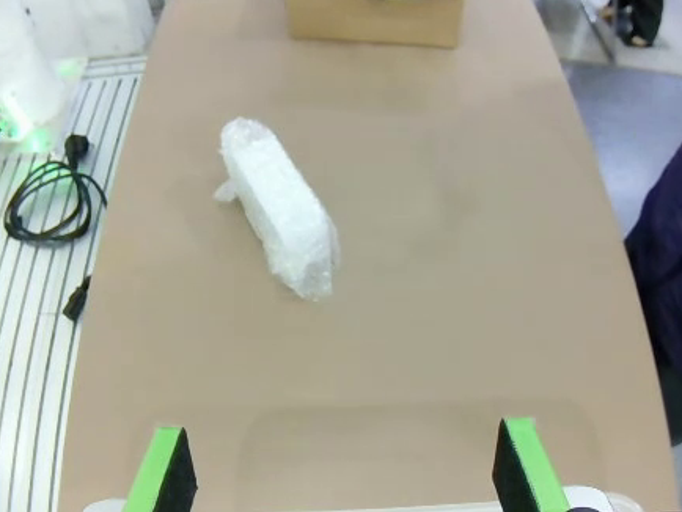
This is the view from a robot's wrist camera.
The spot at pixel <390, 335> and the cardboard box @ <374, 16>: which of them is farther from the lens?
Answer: cardboard box @ <374, 16>
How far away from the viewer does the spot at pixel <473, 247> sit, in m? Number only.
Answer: 0.606
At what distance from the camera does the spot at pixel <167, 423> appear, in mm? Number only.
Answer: 506
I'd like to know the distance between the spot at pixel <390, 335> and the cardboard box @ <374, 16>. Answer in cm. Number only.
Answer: 44.8
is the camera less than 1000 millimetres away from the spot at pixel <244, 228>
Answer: Yes
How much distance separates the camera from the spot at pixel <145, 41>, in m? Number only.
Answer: 2.096
